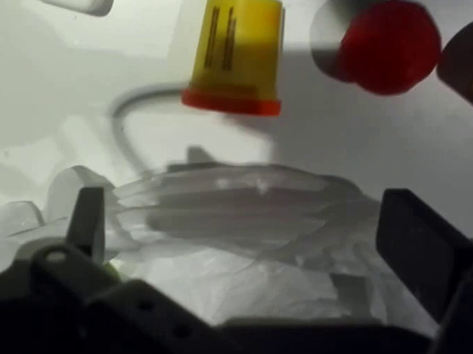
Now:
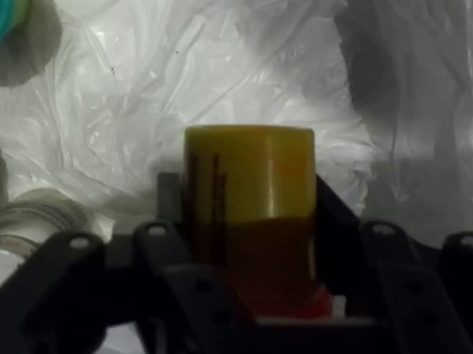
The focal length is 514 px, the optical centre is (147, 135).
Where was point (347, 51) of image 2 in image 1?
hidden
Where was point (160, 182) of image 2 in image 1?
on the gripper
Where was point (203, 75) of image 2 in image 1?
hidden
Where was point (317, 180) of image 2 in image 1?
on the gripper
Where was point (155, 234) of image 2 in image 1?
on the gripper
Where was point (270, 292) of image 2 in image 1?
out of view
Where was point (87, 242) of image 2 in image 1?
on the gripper
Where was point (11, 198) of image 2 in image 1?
out of view
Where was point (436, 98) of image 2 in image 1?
out of view
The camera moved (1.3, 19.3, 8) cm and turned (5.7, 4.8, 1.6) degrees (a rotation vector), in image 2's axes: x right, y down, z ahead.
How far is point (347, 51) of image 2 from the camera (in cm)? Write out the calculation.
In image 1: hidden, so can't triangulate
Estimated depth ≈ 23.6 cm
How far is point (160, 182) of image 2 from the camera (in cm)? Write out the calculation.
In image 1: it moves with the camera, so can't triangulate
Estimated depth ≈ 15.6 cm
